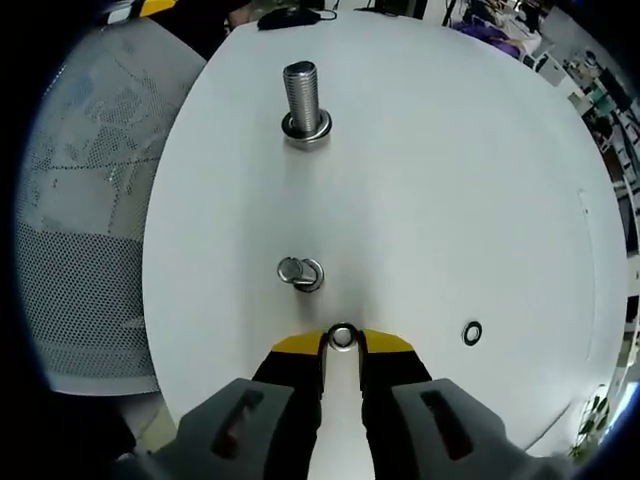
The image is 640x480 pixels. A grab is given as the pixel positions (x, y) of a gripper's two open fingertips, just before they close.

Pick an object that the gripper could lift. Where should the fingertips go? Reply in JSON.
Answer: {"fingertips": [[294, 302], [316, 248]]}

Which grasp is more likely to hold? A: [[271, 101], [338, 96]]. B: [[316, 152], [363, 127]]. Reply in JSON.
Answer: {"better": "A", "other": "misses"}

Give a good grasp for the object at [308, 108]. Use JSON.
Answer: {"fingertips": [[267, 105], [342, 102]]}

